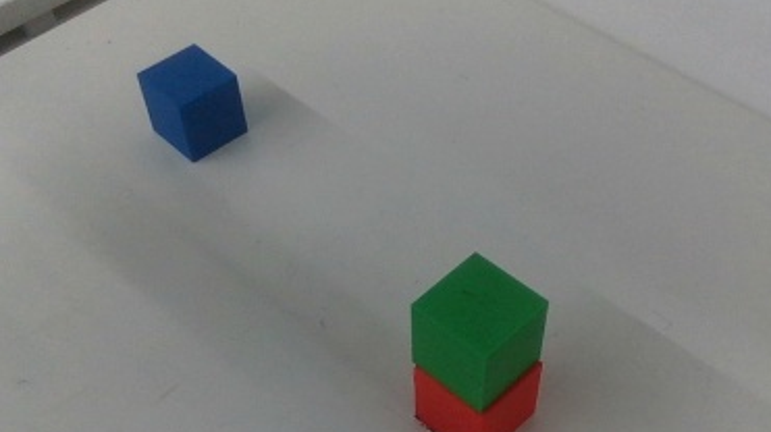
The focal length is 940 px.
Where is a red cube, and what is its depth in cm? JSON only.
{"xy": [472, 428], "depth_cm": 50.5}
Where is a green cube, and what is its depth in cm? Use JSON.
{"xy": [479, 314], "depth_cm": 46.0}
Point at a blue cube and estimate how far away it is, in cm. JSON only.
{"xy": [192, 86], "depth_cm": 64.0}
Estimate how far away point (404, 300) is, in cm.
59.4
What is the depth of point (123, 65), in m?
0.731
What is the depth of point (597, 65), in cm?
72.7
